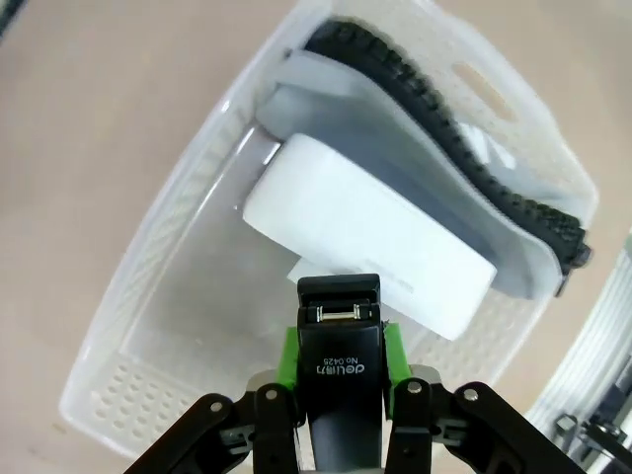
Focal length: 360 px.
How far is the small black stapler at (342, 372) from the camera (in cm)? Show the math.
Physical size ≈ 3.0 cm
Edges: (297, 376), (385, 369)
Apparent size = √((385 − 297)² + (376 − 369)²) = 88 px
Depth = focal length × physical size ÷ apparent size = 360 × 3.0 ÷ 88 = 12.3 cm
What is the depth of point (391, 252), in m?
0.16
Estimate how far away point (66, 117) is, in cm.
18.3
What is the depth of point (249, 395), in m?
0.10
